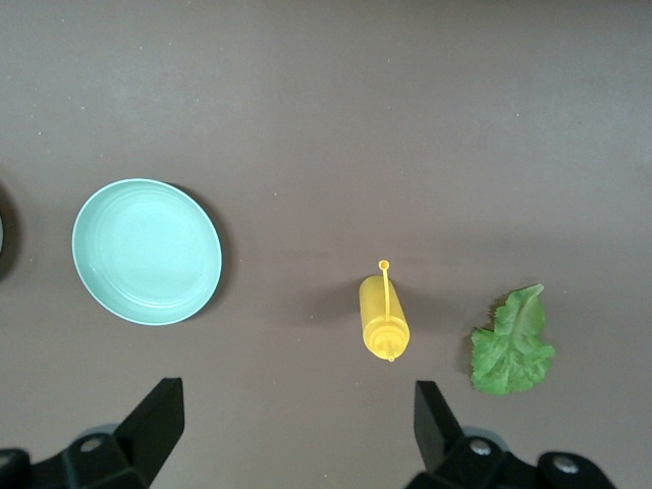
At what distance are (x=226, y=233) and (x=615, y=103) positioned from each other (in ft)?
1.675

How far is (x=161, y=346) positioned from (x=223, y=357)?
9.2 centimetres

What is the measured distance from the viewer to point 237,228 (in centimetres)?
52.5

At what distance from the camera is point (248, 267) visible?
0.537m

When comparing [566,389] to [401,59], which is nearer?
[401,59]

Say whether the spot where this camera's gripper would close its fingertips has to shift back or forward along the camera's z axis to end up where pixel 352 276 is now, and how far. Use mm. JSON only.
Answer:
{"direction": "forward", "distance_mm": 371}

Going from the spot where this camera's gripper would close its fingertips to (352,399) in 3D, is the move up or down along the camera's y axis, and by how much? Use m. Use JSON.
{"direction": "down", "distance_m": 0.167}

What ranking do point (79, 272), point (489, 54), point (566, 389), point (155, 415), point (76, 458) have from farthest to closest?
point (566, 389) → point (79, 272) → point (489, 54) → point (155, 415) → point (76, 458)

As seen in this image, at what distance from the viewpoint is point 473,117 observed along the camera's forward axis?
48.1cm

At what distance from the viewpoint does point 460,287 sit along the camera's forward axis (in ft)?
1.752

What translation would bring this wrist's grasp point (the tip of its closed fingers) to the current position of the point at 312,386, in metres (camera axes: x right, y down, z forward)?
(-0.013, 0.146, 0.414)

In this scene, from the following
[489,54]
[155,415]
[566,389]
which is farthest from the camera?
[566,389]

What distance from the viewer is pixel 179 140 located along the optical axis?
1.642ft

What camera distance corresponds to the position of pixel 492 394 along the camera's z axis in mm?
571

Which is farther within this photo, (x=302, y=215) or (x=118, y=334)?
(x=118, y=334)

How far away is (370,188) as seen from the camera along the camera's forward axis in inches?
19.92

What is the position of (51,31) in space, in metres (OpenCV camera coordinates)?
(-0.337, -0.262, 0.476)

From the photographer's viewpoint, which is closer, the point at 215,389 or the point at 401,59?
the point at 401,59

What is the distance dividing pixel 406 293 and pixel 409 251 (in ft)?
0.198

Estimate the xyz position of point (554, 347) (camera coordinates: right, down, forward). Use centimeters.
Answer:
(31.8, 14.3, 54.9)

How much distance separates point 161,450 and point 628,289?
0.606 m

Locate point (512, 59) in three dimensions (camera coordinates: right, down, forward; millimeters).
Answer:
(219, -221, 463)

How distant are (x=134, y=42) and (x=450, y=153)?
41.0 centimetres

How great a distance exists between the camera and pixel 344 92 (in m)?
0.479

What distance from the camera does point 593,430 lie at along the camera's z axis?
579mm

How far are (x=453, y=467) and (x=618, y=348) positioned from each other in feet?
1.942

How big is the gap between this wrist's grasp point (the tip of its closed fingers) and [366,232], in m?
0.369
